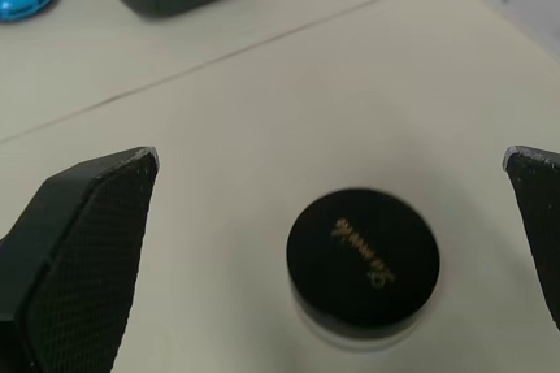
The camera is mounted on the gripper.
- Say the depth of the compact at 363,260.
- Roughly 16.8 centimetres
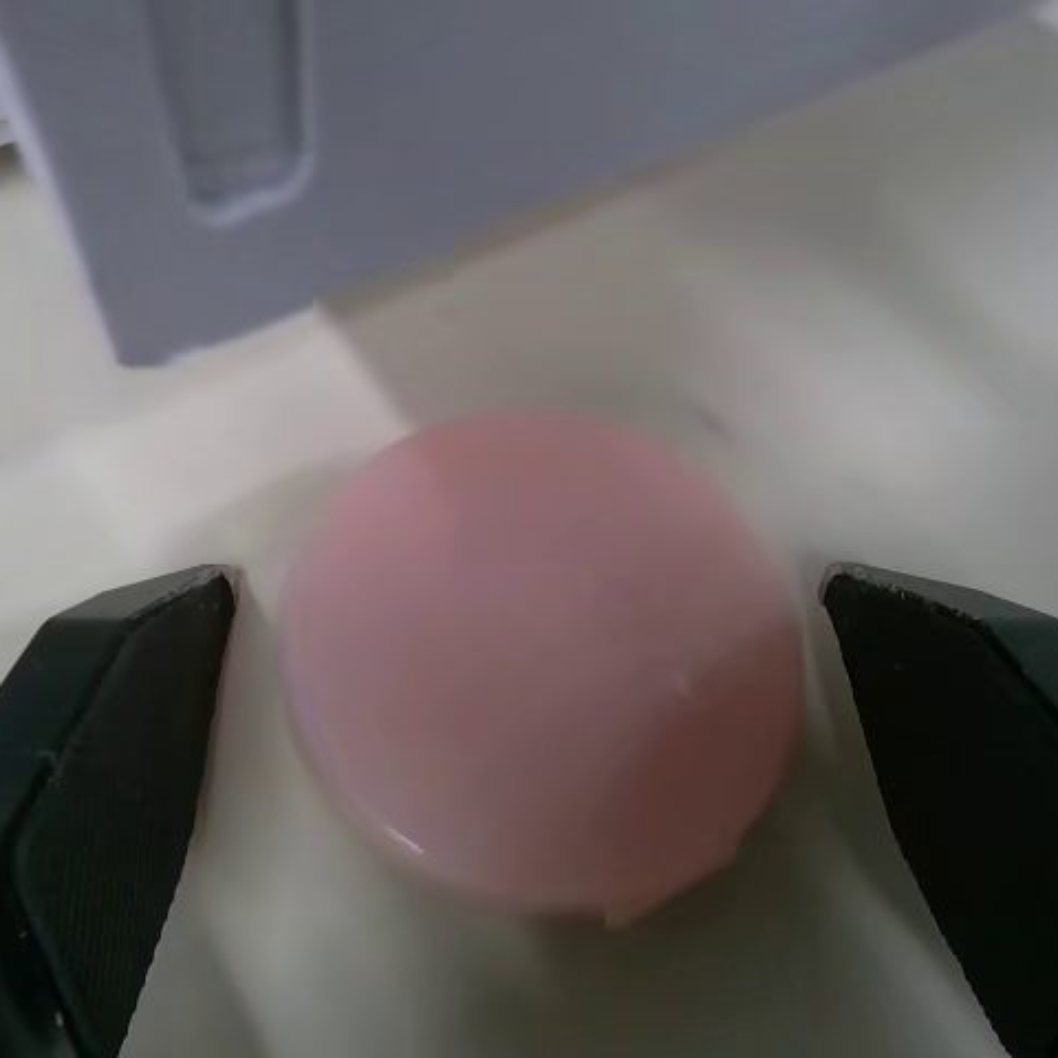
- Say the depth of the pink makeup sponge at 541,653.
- Roughly 8.6 centimetres
